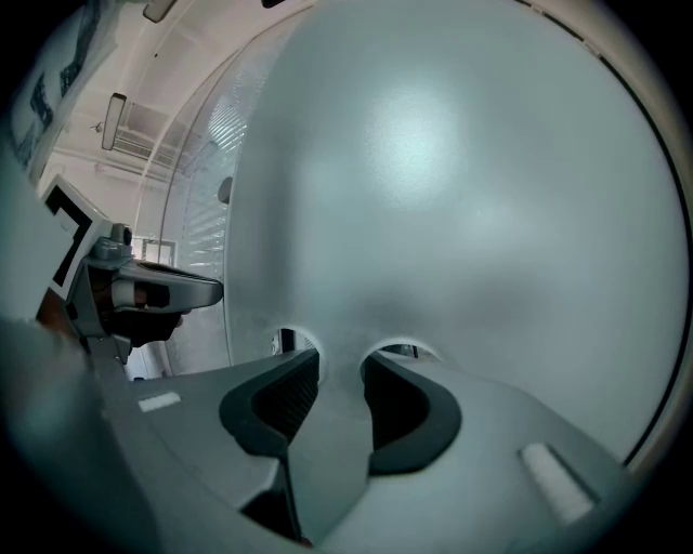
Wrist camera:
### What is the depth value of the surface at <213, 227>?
about 22.9 cm

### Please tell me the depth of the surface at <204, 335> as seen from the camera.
about 23.0 cm

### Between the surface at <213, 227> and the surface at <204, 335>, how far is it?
about 19.5 cm

